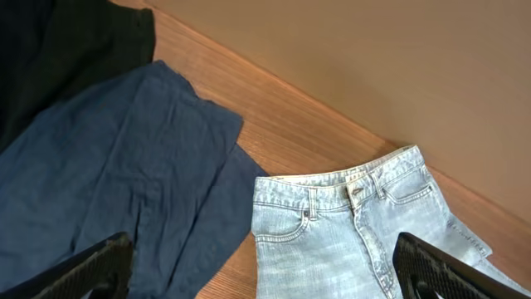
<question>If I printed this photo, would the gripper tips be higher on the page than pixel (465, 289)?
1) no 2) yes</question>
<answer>2) yes</answer>
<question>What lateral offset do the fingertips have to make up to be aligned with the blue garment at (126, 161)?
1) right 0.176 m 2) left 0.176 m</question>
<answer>2) left 0.176 m</answer>
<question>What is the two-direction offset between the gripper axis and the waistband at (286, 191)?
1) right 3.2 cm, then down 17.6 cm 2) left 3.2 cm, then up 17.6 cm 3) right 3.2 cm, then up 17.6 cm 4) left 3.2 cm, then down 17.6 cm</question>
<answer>1) right 3.2 cm, then down 17.6 cm</answer>
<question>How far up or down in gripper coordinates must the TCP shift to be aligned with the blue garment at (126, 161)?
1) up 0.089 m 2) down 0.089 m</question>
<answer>2) down 0.089 m</answer>
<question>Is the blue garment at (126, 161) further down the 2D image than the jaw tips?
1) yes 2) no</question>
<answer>2) no</answer>
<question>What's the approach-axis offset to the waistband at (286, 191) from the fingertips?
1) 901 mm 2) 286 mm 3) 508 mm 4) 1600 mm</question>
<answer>2) 286 mm</answer>
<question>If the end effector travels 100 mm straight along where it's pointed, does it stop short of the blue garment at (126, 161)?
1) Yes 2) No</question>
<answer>1) Yes</answer>
